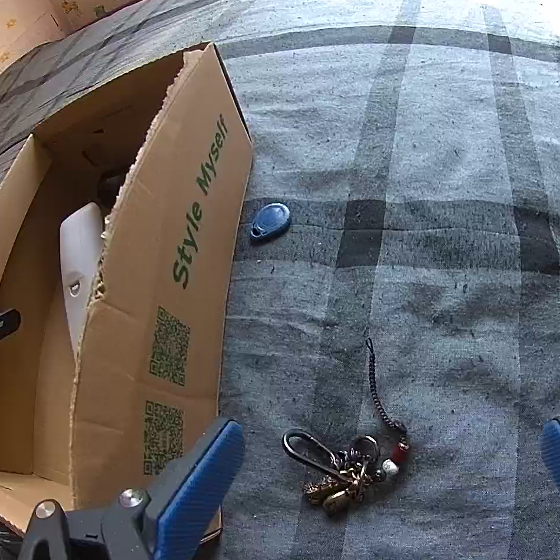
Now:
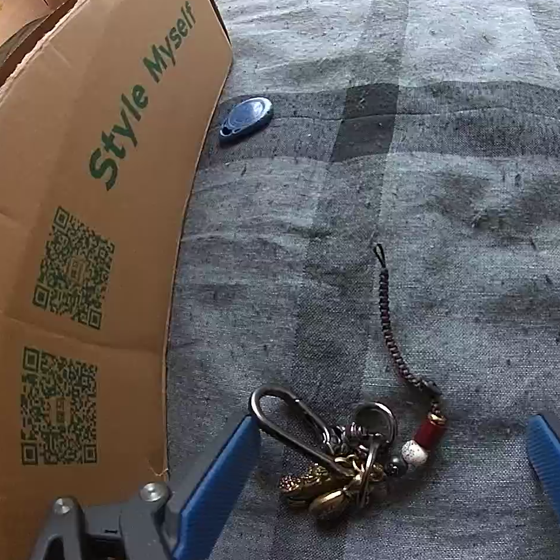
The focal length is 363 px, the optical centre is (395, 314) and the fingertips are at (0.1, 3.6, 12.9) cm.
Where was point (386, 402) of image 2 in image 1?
[372, 435]
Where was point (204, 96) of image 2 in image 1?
[236, 197]
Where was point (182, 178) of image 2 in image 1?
[224, 269]
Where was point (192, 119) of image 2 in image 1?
[229, 220]
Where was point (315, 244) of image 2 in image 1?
[327, 331]
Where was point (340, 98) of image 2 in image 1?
[342, 209]
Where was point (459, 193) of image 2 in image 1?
[424, 298]
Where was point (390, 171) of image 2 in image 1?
[377, 281]
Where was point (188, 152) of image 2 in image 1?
[227, 247]
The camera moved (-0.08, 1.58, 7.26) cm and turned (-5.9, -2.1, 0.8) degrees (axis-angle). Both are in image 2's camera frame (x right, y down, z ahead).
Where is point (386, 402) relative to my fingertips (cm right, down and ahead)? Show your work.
In image 1: (372, 435)
Lens distortion: small
With the camera's turn undone = (372, 435) rotated by (5.9, 2.1, -0.8) degrees = (387, 395)
Shift in y = 395 − 402 = -7 px, too small to triangulate
Estimated depth ≈ 11.9 cm
Right of the camera = (x − centre x) × depth / focal length = (386 − 395) × 11.9 / 363 = -0.3 cm
Down from the camera = (y − centre y) × depth / focal length = (402 − 314) × 11.9 / 363 = 2.9 cm
From the fingertips = (right, down, depth) − fingertips = (-0.3, 2.9, 11.9) − (0.1, 3.6, 12.9) = (-0.4, -0.7, -1.0) cm
Between the fingers? yes
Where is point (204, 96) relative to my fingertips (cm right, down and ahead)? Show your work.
In image 1: (236, 197)
Lens distortion: too large to triangulate
Estimated depth ≈ 15.5 cm
Right of the camera ≈ -10.7 cm
Down from the camera ≈ -12.2 cm
From the fingertips = (right, down, depth) − fingertips = (-10.7, -12.2, 15.5) − (0.1, 3.6, 12.9) = (-10.8, -15.8, 2.6) cm
Between the fingers? no
